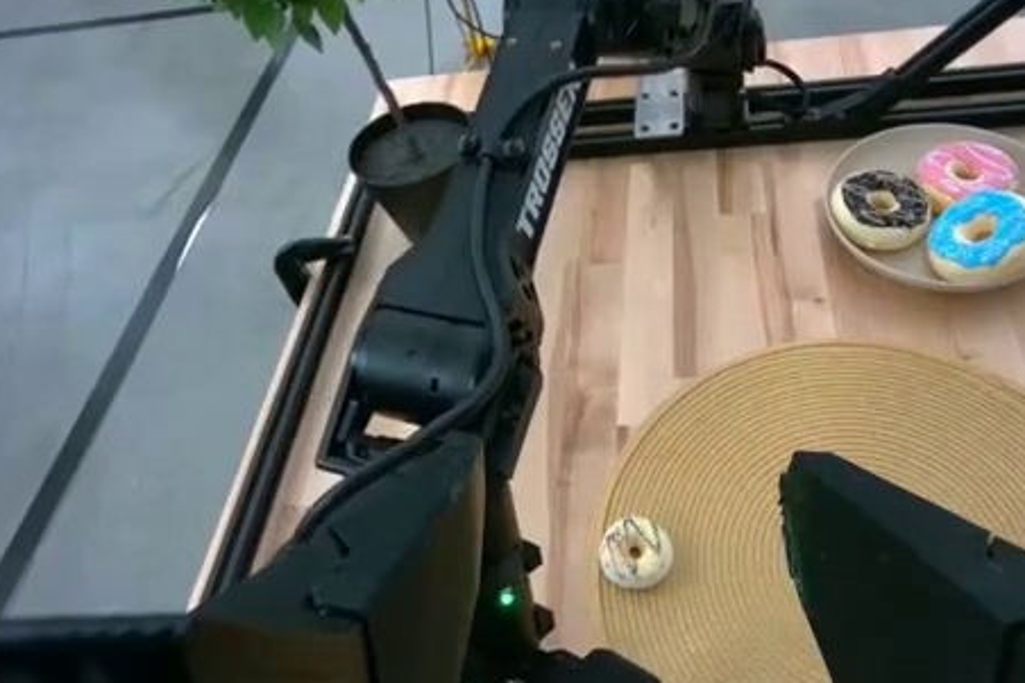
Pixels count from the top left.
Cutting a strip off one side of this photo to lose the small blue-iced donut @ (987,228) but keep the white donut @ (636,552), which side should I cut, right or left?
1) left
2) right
2
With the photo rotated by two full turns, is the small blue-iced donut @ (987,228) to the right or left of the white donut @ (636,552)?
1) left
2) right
2
